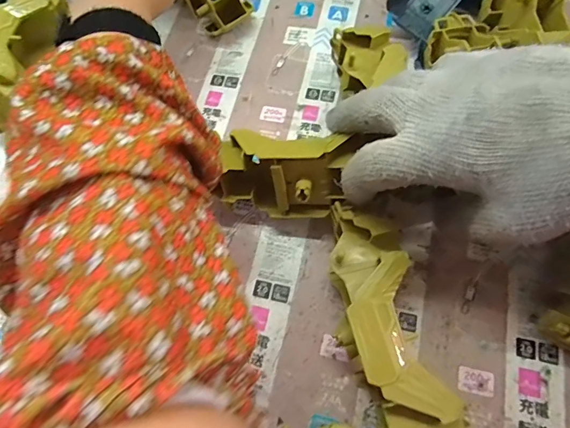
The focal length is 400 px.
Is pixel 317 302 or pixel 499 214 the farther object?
pixel 317 302

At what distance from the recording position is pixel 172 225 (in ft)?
0.594

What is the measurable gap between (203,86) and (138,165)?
238 mm

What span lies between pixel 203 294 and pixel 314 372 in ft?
0.457

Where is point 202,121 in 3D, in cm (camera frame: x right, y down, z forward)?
(-5.0, -5.5, 23.9)

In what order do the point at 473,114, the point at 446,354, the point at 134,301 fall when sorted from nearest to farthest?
1. the point at 134,301
2. the point at 473,114
3. the point at 446,354

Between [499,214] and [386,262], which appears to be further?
[386,262]

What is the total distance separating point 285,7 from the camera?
42.5 cm

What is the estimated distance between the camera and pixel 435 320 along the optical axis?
11.48 inches

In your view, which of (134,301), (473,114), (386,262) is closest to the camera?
(134,301)

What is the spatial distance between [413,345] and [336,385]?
6.2 cm

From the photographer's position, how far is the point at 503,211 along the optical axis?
21.2cm

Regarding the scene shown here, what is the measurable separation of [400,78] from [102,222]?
192 mm

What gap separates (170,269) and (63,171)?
6.2 centimetres

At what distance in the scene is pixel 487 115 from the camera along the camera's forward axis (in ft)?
0.662

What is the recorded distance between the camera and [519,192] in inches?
7.93

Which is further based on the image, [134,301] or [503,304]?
[503,304]

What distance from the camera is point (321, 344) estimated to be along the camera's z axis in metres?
0.291

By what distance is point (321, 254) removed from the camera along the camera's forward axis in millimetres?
316

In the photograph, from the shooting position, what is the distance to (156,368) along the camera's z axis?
0.454 feet

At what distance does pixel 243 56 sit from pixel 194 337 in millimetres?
315

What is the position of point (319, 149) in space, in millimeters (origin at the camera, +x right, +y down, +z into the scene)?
(23, -43, 270)

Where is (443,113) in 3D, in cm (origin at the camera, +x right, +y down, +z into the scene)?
(8.7, -5.5, 21.8)
